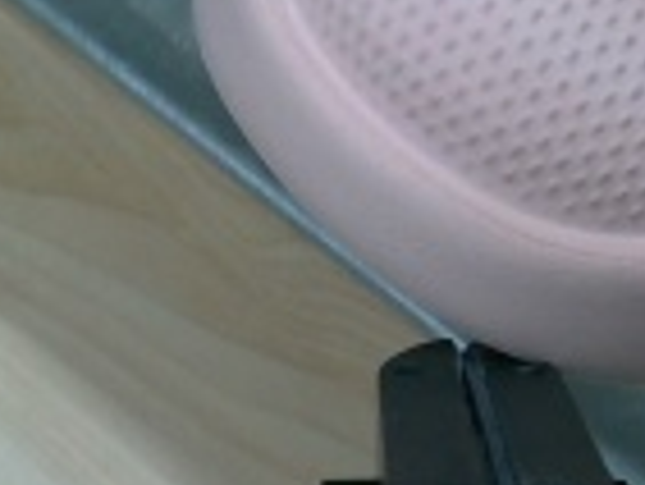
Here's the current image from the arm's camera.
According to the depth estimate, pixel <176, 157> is 0.339 meters from the camera.
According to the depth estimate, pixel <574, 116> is 0.106 meters from the camera.
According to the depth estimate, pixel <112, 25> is 0.355 meters from the camera.
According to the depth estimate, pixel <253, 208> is 0.331 meters from the camera.
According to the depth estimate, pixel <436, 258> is 0.107 meters from the camera.
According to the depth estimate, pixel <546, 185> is 0.105 meters from the camera.
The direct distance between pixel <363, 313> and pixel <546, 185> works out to 0.213 meters.
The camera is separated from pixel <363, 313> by 0.316 meters.
